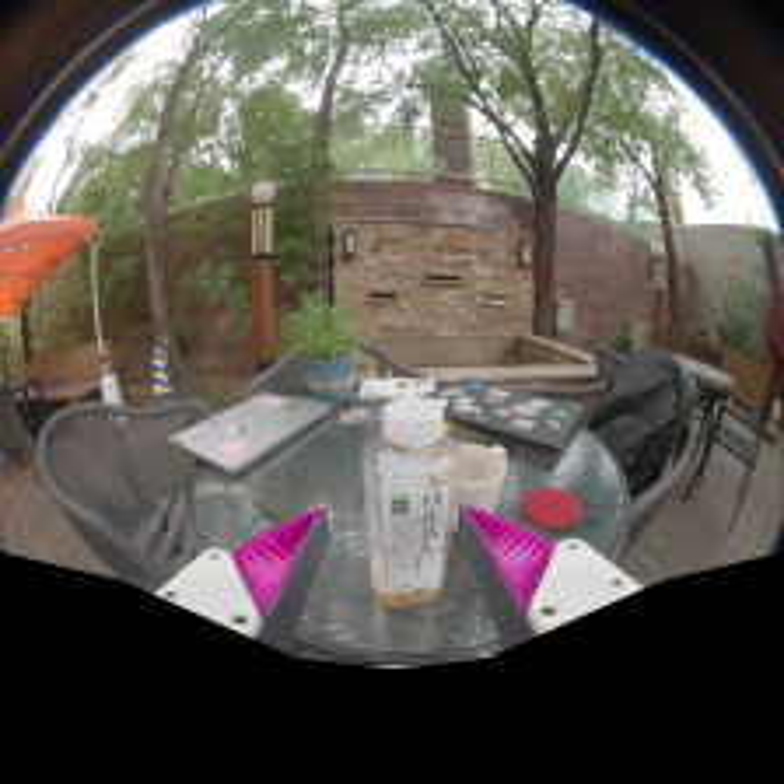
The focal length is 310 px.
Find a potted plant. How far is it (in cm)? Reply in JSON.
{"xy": [323, 337], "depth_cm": 68.7}
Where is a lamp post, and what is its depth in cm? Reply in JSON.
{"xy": [264, 285], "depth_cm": 226.6}
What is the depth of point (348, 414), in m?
0.68
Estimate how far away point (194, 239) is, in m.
2.23
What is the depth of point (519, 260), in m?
3.49
